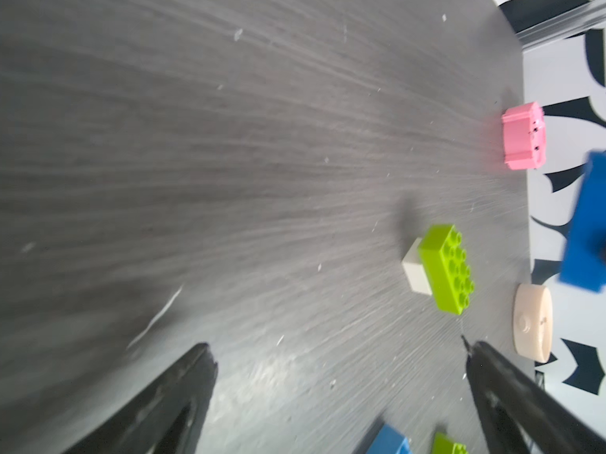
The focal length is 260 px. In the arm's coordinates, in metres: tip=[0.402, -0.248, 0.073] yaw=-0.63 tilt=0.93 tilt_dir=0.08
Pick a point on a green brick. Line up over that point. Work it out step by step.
Green brick: at (442, 253)
Where the gripper would land: (261, 324)
Gap right in the image ≈ 0.120 m
Gap up in the image ≈ 0.028 m
Image right, in the arm's axes = (cos(yaw), sin(yaw)) = (cos(-0.63), sin(-0.63)) = (0.808, -0.589)
Image up, in the arm's axes = (-sin(yaw), cos(yaw)) = (0.589, 0.808)
Move = gap right × image right + gap up × image up = 0.120 × (0.808, -0.589) + 0.028 × (0.589, 0.808) = (0.113, -0.048) m
Target = tip + move = (0.402, -0.248) + (0.113, -0.048) = (0.515, -0.296) m
Distance to move = √(0.113² + (-0.048)²) = 0.123 m
Lined up before moving (within 0.02 m)? 0.123 ≥ 0.02, so no
